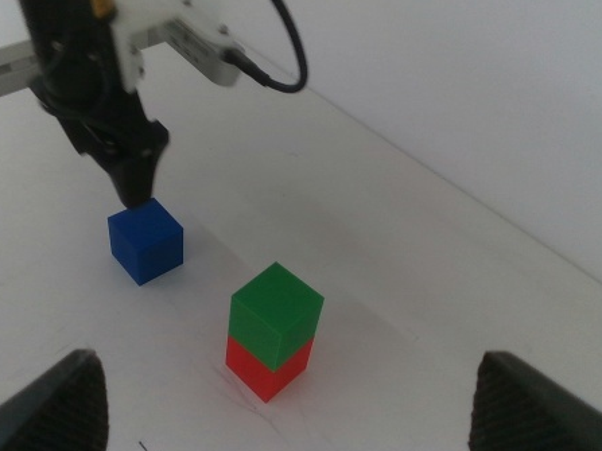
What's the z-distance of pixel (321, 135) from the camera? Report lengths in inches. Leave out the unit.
29.4
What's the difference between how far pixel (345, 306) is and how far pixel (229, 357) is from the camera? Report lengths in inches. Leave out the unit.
3.1
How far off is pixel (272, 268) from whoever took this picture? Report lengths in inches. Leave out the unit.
17.9
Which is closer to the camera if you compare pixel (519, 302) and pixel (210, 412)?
pixel (210, 412)
